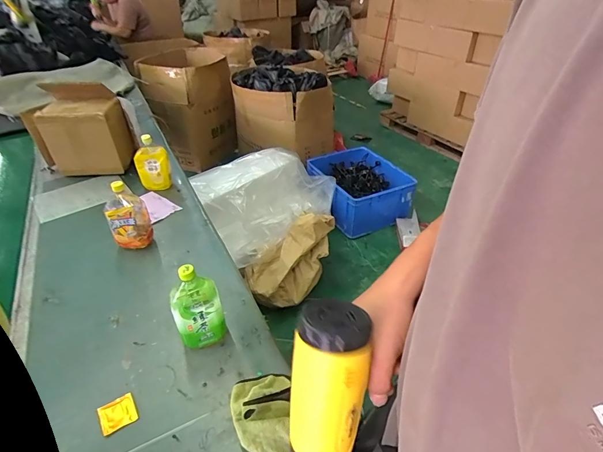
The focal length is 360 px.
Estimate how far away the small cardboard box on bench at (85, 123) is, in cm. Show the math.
Edges: (27, 128), (131, 129)
True span ~ 41.2 cm
Span in the image = sqrt((131 - 27)**2 + (129 - 128)**2) = 104 px
Depth = focal length * true span / span in the image = 360 * 41.2 / 104 = 142.6 cm
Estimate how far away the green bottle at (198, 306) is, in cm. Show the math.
Edges: (184, 264), (207, 346)
True span ~ 18.2 cm
Span in the image = sqrt((207 - 184)**2 + (346 - 264)**2) = 85 px
Depth = focal length * true span / span in the image = 360 * 18.2 / 85 = 77.1 cm
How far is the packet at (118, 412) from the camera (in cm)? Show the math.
Edges: (100, 424), (136, 405)
True span ~ 7.8 cm
Span in the image = sqrt((136 - 100)**2 + (424 - 405)**2) = 41 px
Depth = focal length * true span / span in the image = 360 * 7.8 / 41 = 68.5 cm
